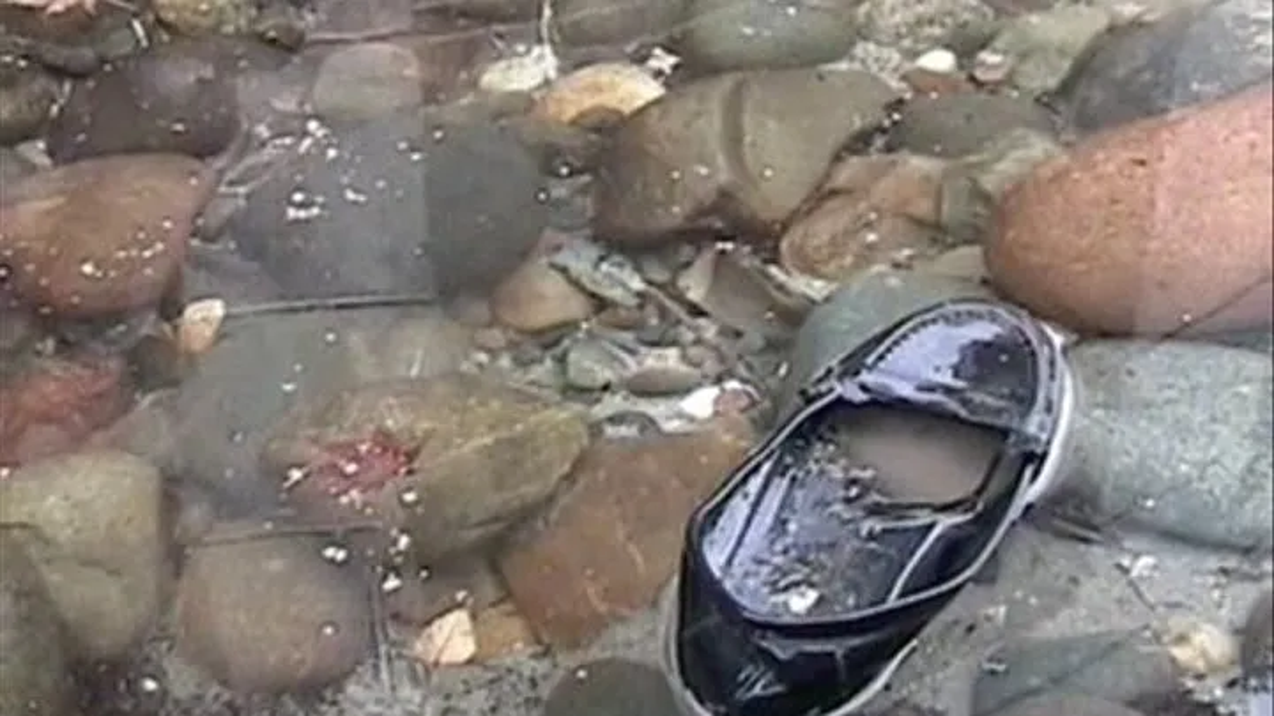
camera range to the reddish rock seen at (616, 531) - 1.52m
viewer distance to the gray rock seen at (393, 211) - 1.66m
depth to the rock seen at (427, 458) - 1.54m
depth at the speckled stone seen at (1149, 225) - 1.41m
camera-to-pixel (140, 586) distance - 1.50m
